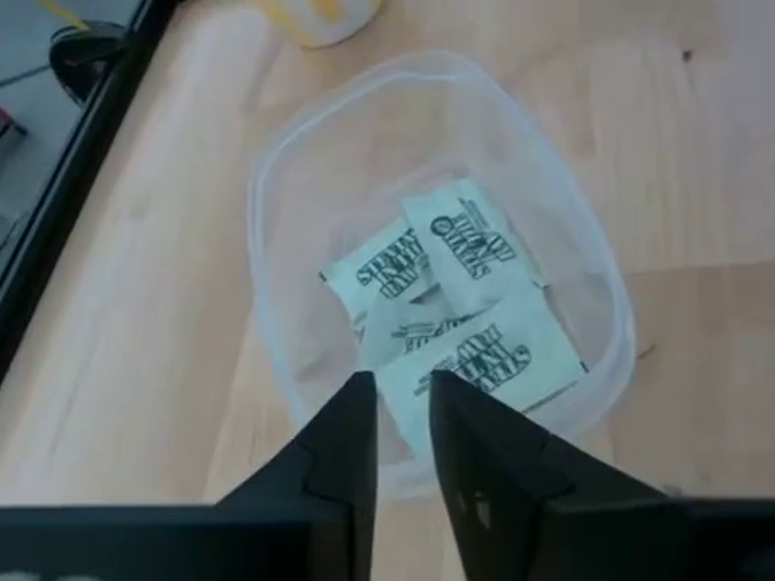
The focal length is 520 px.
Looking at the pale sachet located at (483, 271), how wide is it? approx. 3 centimetres
